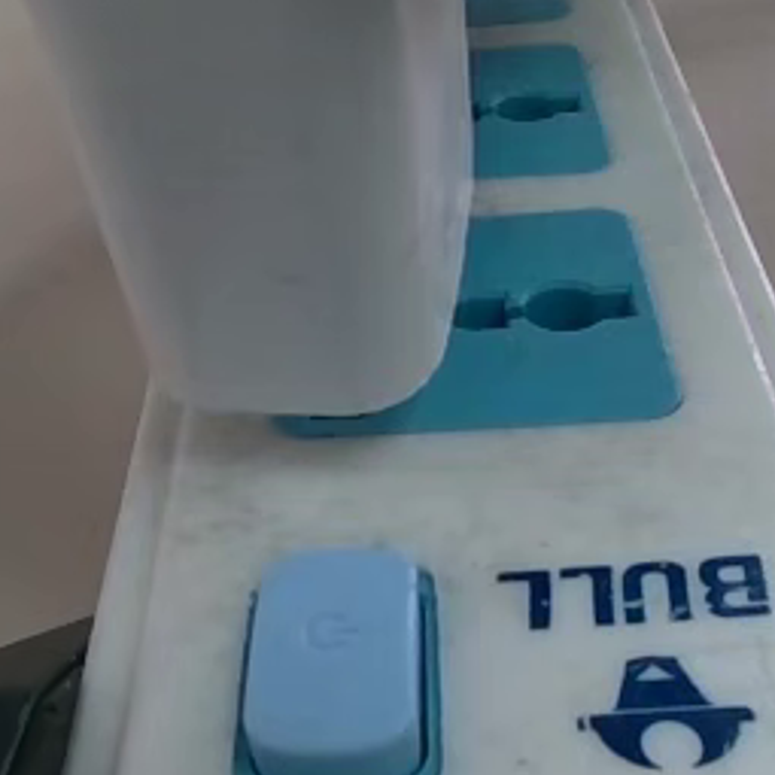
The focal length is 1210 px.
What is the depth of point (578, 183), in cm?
11.7
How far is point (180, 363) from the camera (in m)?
0.08
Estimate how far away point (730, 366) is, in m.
0.09
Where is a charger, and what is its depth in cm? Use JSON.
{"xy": [241, 120], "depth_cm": 6.5}
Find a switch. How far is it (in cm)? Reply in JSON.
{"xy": [332, 670], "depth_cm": 7.2}
